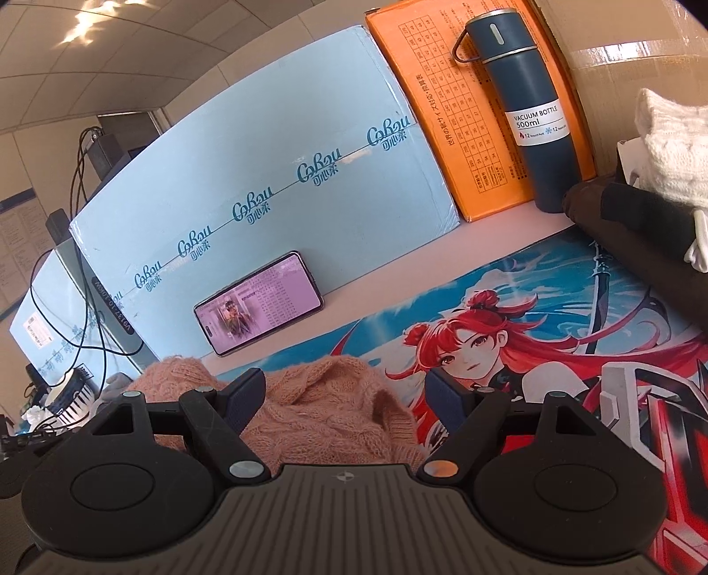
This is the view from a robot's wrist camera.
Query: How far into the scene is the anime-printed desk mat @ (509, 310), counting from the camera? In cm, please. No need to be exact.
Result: 22 centimeters
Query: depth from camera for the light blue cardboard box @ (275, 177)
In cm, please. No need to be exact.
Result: 35 centimeters
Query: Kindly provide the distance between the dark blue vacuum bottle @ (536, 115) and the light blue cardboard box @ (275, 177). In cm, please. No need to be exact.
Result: 29 centimeters
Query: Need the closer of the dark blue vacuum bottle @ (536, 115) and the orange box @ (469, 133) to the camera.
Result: the dark blue vacuum bottle
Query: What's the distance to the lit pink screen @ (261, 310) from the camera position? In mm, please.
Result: 390 millimeters
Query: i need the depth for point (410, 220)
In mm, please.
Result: 380 millimeters
